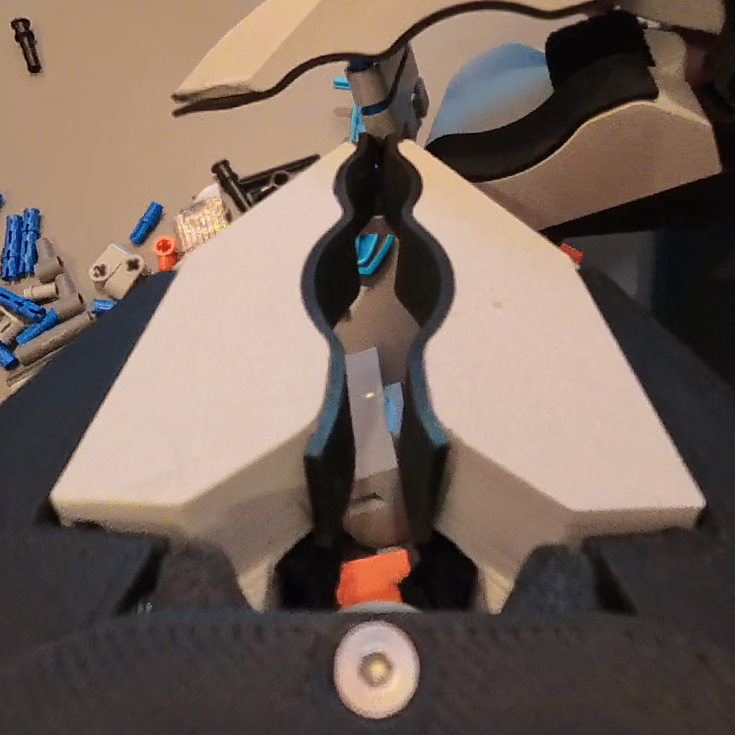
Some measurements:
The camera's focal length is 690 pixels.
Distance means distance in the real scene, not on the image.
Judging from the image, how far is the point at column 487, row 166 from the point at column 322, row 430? Approx. 85 millimeters.
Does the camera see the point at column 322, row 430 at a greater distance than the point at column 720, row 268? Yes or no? No.
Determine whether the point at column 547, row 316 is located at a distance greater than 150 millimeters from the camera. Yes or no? No.
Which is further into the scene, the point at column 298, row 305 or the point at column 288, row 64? The point at column 288, row 64.
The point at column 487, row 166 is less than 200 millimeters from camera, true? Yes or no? Yes.
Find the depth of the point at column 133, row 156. Approx. 248 millimeters.
